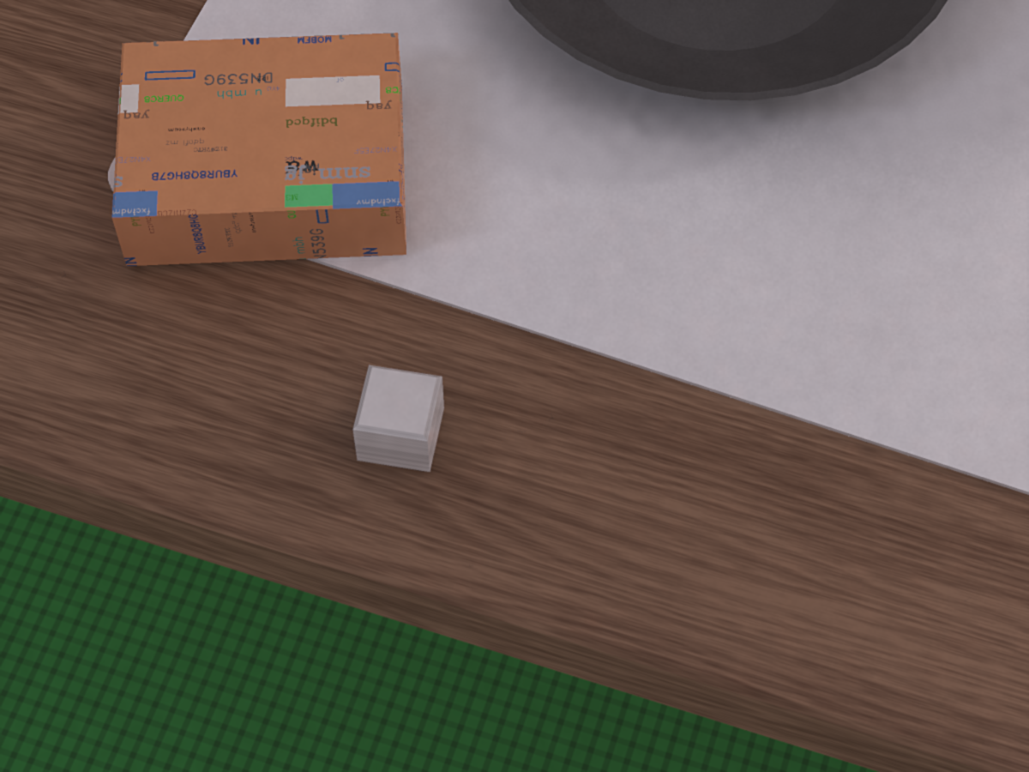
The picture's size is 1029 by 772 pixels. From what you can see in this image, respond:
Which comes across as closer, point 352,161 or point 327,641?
point 352,161

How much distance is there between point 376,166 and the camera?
1.979ft

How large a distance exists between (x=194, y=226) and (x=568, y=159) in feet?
0.398

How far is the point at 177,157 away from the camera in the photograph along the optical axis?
0.605 meters

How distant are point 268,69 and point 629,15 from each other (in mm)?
123

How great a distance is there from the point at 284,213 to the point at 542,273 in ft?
0.266

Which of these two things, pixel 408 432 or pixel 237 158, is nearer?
pixel 408 432

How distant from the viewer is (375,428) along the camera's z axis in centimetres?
56.9

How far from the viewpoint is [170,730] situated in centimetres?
141.2

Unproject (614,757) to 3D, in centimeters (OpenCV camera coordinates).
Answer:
(6.9, 25.8, 140.2)

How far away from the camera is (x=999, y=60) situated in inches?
25.94

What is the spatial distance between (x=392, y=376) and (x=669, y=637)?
0.108 m

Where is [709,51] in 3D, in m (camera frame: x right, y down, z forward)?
(0.063, -0.109, 0.655)

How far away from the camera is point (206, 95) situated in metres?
0.616

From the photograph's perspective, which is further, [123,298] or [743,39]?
[743,39]

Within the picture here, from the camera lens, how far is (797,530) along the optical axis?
57.7 cm

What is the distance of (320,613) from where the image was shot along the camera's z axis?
1455 mm
